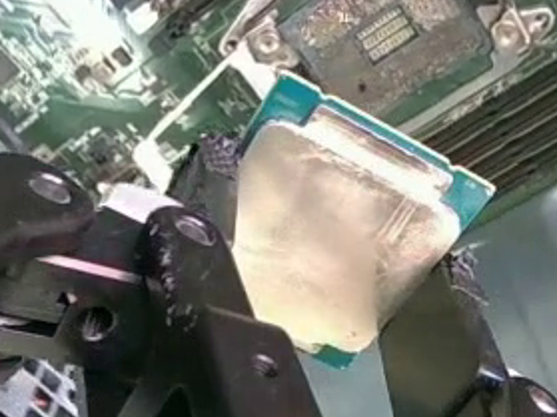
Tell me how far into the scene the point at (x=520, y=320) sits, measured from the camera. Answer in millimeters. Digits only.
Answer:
275
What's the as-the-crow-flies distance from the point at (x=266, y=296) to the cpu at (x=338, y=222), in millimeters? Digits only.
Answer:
21
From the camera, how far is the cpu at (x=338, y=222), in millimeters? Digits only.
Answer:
145
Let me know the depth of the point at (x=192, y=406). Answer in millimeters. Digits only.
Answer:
83
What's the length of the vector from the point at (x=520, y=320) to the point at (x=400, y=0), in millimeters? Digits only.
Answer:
118
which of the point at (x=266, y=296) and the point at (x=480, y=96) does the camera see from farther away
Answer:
point at (x=480, y=96)
